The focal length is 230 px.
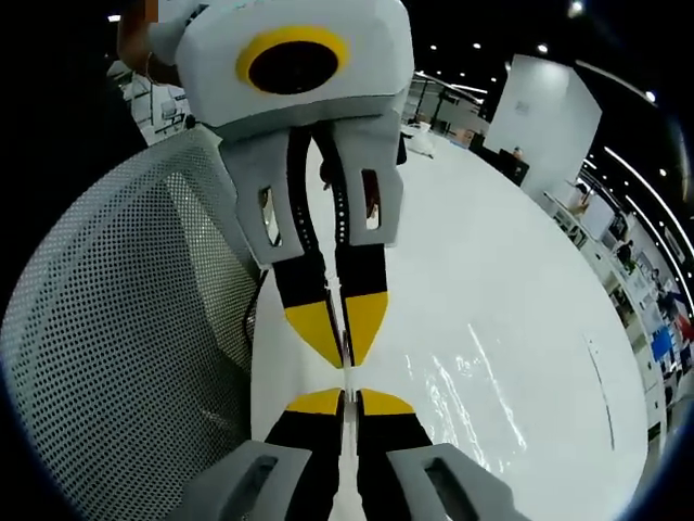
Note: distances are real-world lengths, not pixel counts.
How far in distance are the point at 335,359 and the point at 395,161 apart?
0.10 metres

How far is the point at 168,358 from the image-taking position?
0.12 m

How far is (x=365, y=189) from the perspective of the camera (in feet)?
0.32

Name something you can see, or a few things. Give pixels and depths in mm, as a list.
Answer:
- worktop (521, 272): 350 mm
- bag (478, 401): 177 mm

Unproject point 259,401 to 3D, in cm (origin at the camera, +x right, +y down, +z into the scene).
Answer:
(-6.9, 9.7, 14.9)

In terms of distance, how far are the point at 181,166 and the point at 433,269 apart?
12.47 inches

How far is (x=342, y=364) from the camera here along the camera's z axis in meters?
0.12

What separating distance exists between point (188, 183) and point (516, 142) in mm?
2946

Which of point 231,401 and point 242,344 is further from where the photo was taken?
point 242,344

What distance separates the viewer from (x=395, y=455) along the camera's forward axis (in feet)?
0.16

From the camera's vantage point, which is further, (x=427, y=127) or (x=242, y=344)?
(x=427, y=127)

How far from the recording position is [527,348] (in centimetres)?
23.0

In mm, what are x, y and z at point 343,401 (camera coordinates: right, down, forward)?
(-2, 59, 97)

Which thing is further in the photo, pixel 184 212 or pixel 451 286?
pixel 451 286

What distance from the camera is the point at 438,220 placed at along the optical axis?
1.292 ft

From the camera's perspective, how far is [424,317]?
237 millimetres

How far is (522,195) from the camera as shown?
0.86m

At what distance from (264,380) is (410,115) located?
643.1 cm
